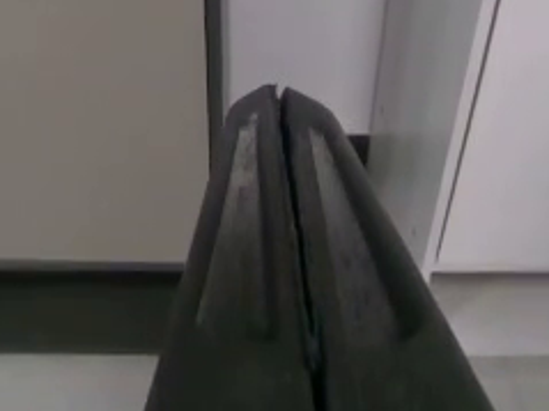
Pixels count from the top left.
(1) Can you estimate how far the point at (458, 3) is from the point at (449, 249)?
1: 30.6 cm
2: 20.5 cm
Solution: 2: 20.5 cm
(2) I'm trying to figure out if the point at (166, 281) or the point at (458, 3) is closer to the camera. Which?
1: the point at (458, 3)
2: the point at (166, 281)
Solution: 1: the point at (458, 3)
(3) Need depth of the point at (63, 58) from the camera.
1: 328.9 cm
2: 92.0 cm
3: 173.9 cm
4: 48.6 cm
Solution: 4: 48.6 cm
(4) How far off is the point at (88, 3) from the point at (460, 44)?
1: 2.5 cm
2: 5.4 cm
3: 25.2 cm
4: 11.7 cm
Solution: 3: 25.2 cm
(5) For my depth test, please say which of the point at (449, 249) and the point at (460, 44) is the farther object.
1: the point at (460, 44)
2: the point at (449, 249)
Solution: 2: the point at (449, 249)
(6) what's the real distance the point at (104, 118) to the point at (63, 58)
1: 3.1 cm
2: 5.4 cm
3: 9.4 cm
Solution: 2: 5.4 cm
